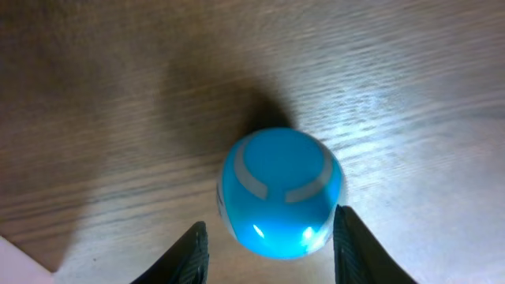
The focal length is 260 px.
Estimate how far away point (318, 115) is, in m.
0.14
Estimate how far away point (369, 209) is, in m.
0.19
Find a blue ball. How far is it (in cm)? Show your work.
Pixel: (279, 182)
Opposite edges: (264, 255), (291, 129)
Size in the image = sqrt((291 - 264)^2 + (255 - 129)^2) = 129 px
Actual size: about 5.3 cm
Depth = focal length * actual size / size in the image = 260 * 5.3 / 129 = 10.7 cm
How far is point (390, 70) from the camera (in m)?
0.13
